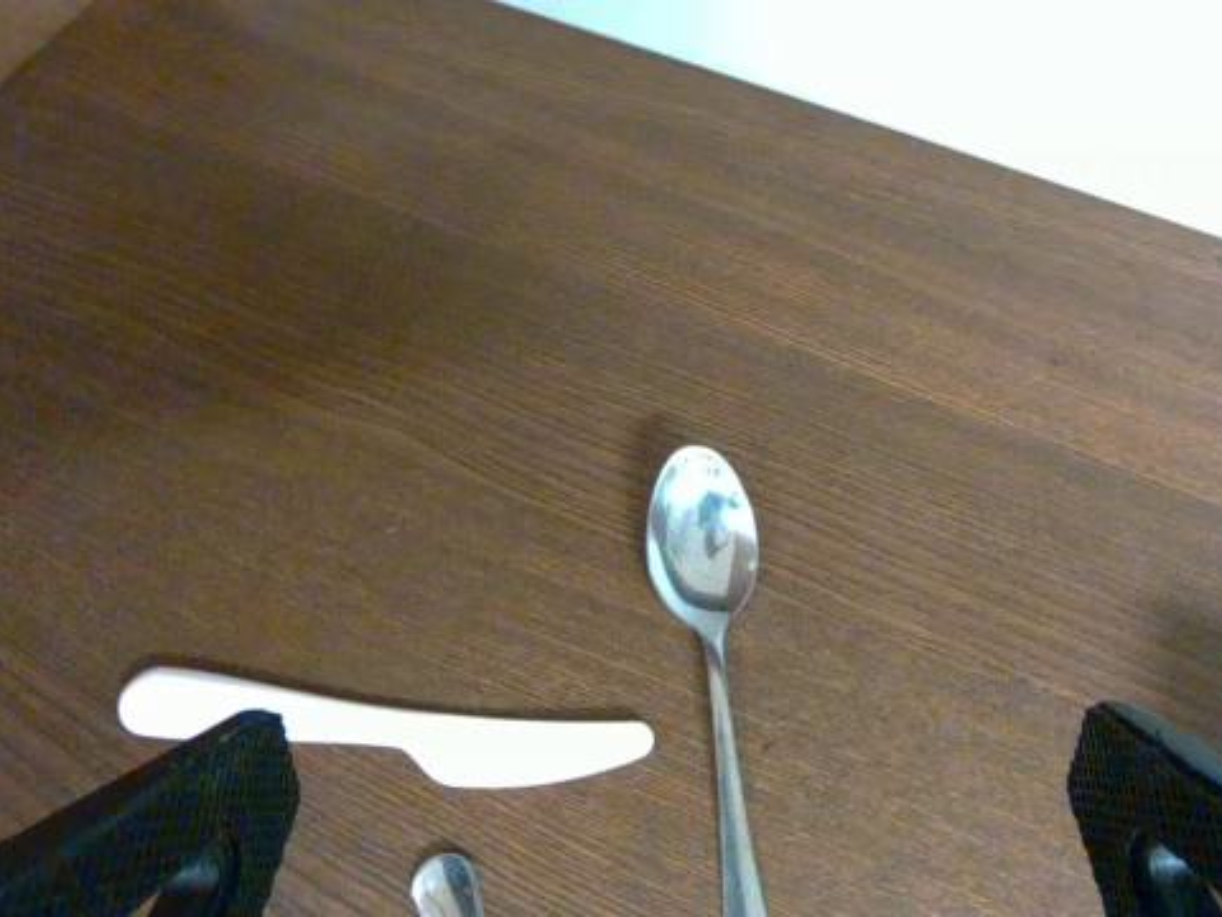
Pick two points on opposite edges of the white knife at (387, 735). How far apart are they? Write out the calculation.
Real size ≈ 17.2 cm
Opposite edges: (118, 704), (626, 763)
Apparent size = √((626 − 118)² + (763 − 704)²) = 511 px
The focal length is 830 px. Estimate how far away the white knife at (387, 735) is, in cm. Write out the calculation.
Depth = focal length × real size ÷ apparent size = 830 × 17.2 ÷ 511 = 27.9 cm
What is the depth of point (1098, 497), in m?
0.332
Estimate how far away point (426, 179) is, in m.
0.387
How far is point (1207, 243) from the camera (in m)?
0.395
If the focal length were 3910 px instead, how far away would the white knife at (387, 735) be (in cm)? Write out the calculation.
Depth = focal length × real size ÷ apparent size = 3910 × 17.2 ÷ 511 = 131.6 cm
